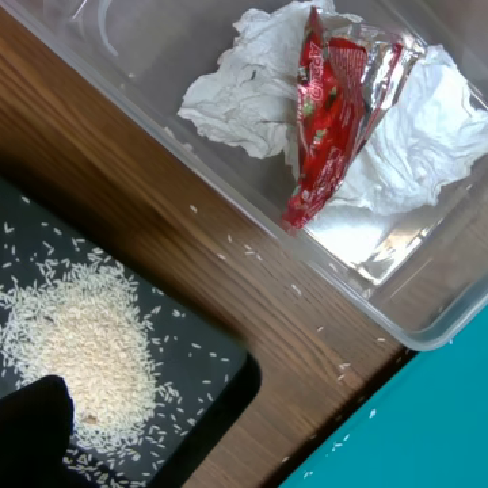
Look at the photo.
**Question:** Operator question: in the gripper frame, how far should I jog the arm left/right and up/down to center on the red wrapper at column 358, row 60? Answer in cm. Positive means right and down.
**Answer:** 4.1, -5.7

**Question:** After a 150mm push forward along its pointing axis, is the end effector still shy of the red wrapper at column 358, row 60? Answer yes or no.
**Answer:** Yes.

